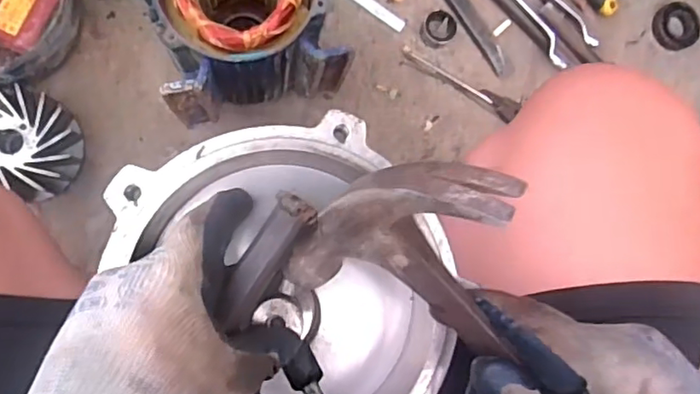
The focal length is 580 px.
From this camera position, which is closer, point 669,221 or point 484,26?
point 669,221

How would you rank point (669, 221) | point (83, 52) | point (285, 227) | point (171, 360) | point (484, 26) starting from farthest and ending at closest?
1. point (484, 26)
2. point (83, 52)
3. point (669, 221)
4. point (285, 227)
5. point (171, 360)

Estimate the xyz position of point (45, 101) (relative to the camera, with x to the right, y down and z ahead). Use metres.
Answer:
(-0.372, -0.117, 0.709)

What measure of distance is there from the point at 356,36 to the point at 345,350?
55.7 cm

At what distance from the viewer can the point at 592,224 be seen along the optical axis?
0.37m

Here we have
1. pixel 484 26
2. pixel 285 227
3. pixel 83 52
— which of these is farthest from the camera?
pixel 484 26

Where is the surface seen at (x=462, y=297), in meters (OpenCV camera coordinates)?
(0.053, 0.048, 0.278)

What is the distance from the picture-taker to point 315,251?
11.65 inches

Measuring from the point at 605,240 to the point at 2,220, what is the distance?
0.40 m

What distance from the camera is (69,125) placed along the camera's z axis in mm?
736

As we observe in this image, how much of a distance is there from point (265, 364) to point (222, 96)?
0.51 metres

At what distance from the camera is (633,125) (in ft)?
1.23

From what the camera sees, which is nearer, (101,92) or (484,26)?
(101,92)

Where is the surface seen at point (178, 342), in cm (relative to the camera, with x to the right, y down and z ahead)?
(-6.8, 5.8, 23.1)

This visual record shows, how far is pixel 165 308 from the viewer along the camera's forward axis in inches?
9.22

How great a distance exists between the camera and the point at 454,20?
0.83 metres

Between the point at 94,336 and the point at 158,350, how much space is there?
2.6 centimetres

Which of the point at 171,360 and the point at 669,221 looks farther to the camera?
the point at 669,221

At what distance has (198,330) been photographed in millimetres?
241

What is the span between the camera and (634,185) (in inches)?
14.54

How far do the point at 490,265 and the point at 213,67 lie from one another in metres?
0.35

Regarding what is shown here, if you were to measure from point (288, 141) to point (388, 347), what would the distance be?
5.78 inches

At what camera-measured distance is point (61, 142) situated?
725 mm
